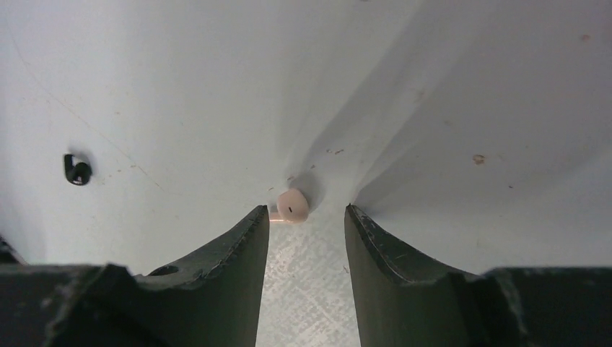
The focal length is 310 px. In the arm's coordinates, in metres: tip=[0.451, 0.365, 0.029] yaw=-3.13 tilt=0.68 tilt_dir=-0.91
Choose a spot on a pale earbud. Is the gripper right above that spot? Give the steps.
Pale earbud: at (291, 204)
Where the gripper would land: (315, 202)
Gap right in the picture: about -0.011 m
Gap up in the picture: about -0.002 m
Picture right, in the arm's axes = (cos(yaw), sin(yaw)) = (cos(-3.13), sin(-3.13)) = (-1.000, -0.012)
Picture up, in the arm's axes = (-sin(yaw), cos(yaw)) = (0.012, -1.000)
Move = gap right * picture right + gap up * picture up = -0.011 * (-1.000, -0.012) + (-0.002) * (0.012, -1.000) = (0.011, 0.002) m
Goal = tip + move = (0.451, 0.365) + (0.011, 0.002) = (0.462, 0.367) m
Length of the move = sqrt(0.011^2 + 0.002^2) = 0.011 m
Lined up (within 0.02 m)? 0.011 < 0.02, so yes
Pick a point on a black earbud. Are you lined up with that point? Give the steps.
Black earbud: at (77, 171)
Where the gripper would land: (315, 202)
Gap right in the picture: about -0.199 m
Gap up in the picture: about -0.013 m, ignoring height (the point only appears above the landing spot because of the viewpoint)
Picture right, in the arm's axes = (cos(yaw), sin(yaw)) = (cos(-3.13), sin(-3.13)) = (-1.000, -0.012)
Picture up, in the arm's axes = (-sin(yaw), cos(yaw)) = (0.012, -1.000)
Move = gap right * picture right + gap up * picture up = -0.199 * (-1.000, -0.012) + (-0.013) * (0.012, -1.000) = (0.199, 0.015) m
Goal = tip + move = (0.451, 0.365) + (0.199, 0.015) = (0.650, 0.380) m
Length of the move = sqrt(0.199^2 + 0.015^2) = 0.200 m
Lined up (within 0.02 m)? 0.200 >= 0.02, so no
